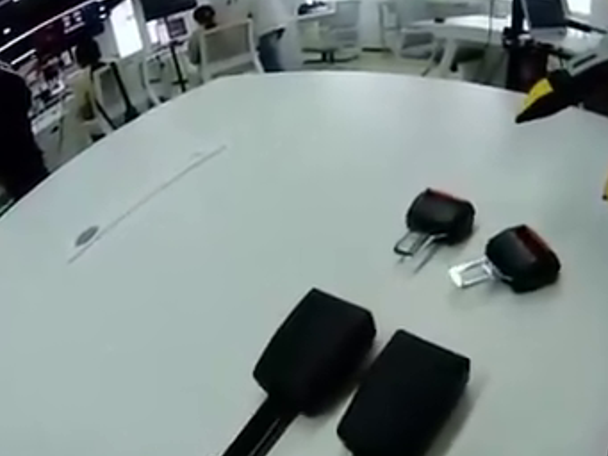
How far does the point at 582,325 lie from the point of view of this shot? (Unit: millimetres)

208

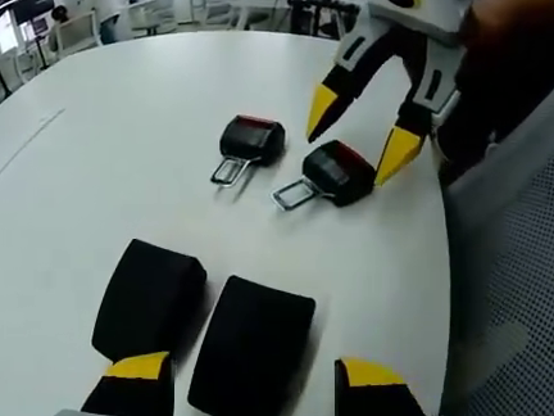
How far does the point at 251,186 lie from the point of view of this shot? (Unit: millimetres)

225

